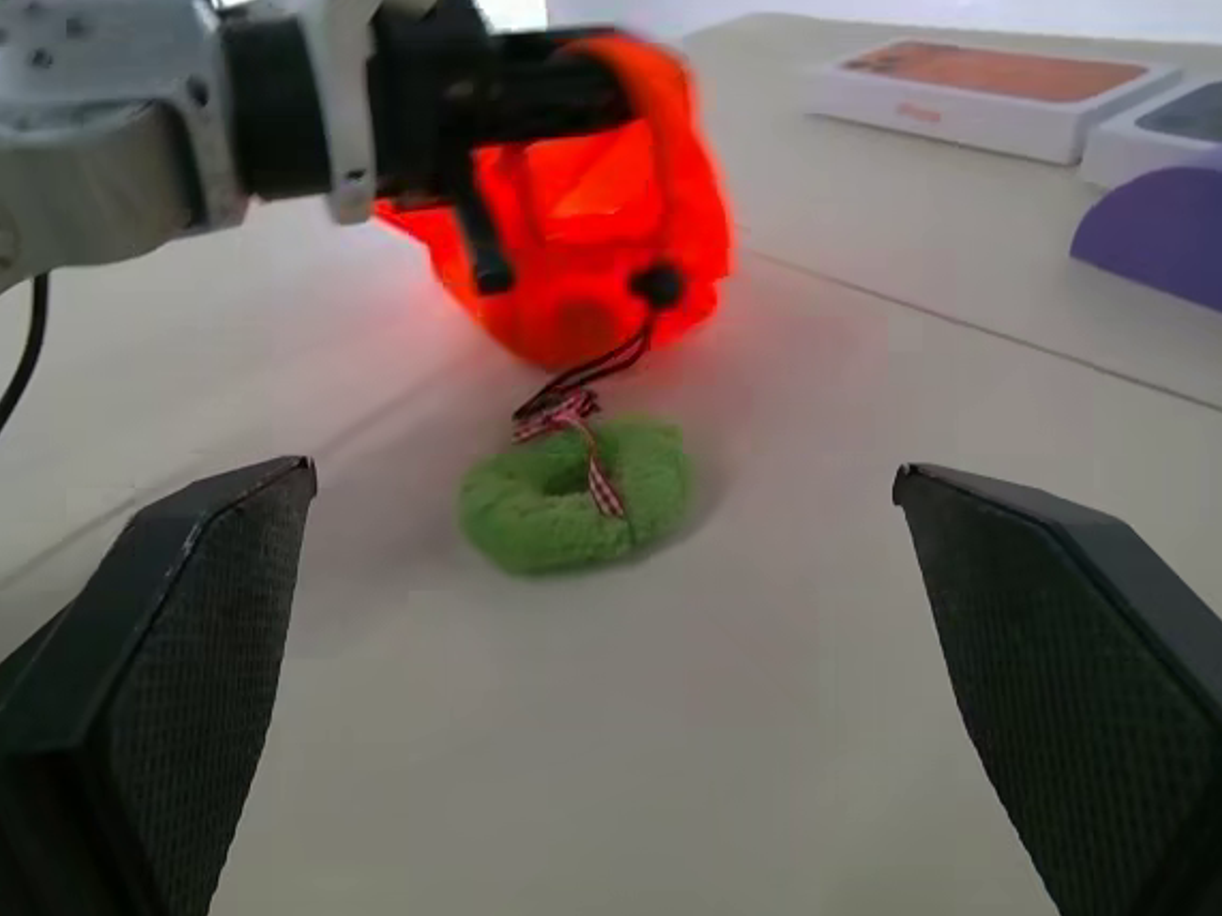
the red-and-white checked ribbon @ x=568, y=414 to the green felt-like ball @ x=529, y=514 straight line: 1.9 inches
